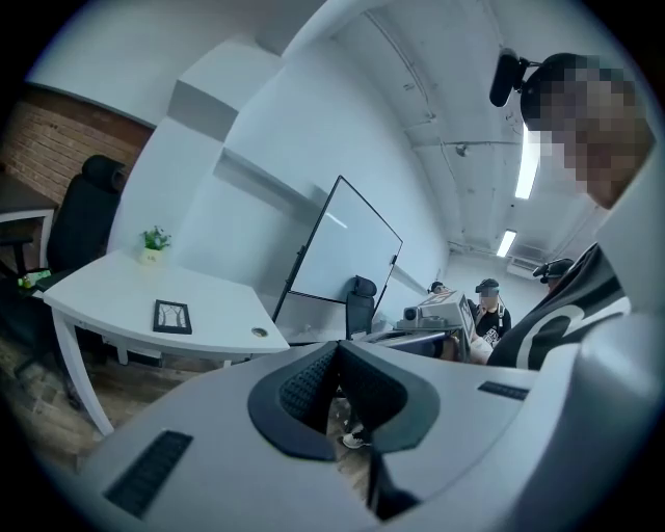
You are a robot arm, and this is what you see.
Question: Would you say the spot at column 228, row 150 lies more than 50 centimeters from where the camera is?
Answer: yes

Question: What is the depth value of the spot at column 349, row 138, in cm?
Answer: 122.7 centimeters

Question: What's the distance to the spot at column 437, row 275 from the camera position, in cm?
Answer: 407.8 centimeters

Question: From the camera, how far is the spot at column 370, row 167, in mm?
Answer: 1475 millimeters

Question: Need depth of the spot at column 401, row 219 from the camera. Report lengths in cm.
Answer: 207.9 centimeters

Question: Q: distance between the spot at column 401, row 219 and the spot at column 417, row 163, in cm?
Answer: 101.1 centimeters

